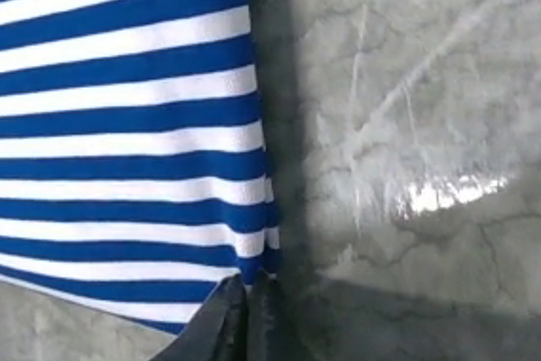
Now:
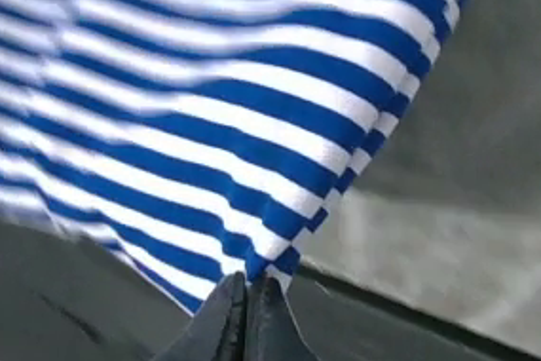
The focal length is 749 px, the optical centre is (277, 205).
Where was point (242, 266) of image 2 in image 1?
moved
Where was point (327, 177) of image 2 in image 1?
moved
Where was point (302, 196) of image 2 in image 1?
moved
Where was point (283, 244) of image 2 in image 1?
moved
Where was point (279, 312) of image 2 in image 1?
on the gripper
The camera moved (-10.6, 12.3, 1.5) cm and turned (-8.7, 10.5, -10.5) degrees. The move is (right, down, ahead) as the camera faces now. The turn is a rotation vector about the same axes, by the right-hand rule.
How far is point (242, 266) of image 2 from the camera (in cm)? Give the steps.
Same point in image 1: it moved, so can't triangulate
Depth by eye ≈ 15.6 cm
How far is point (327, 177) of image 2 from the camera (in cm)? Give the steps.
Same point in image 1: it moved, so can't triangulate
Depth by eye ≈ 15.4 cm
